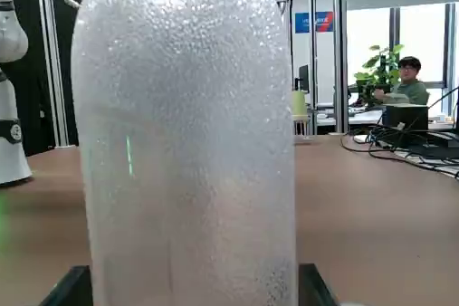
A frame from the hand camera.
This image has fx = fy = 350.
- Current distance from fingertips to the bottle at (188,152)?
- approx 6.4 centimeters
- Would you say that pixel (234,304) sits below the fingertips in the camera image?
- yes
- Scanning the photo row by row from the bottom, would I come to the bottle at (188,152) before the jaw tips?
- no
